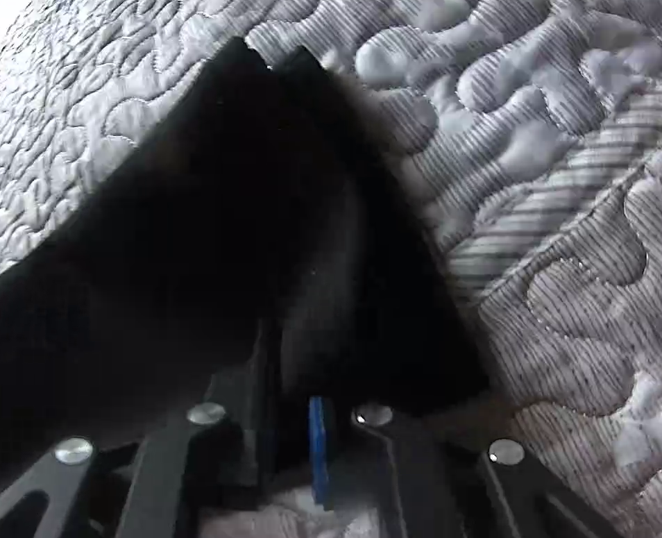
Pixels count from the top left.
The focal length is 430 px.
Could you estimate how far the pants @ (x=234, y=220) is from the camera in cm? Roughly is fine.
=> 13
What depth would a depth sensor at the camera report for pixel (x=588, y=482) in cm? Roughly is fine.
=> 8
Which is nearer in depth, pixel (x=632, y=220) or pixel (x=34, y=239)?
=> pixel (x=632, y=220)
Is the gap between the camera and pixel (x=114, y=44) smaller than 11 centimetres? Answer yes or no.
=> No.
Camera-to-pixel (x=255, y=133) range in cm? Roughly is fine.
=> 12
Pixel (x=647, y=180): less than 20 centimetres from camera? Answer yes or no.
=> Yes.
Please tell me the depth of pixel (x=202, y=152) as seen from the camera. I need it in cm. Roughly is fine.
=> 13
